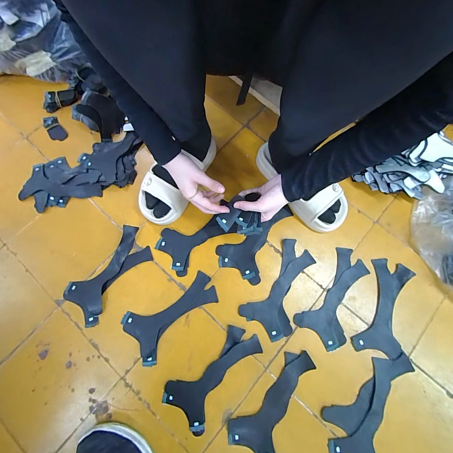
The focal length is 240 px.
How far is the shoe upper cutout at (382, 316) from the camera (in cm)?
49.5
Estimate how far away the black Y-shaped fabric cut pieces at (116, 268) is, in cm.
51.0
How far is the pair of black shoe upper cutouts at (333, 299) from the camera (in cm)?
50.5
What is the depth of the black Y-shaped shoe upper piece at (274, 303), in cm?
51.3
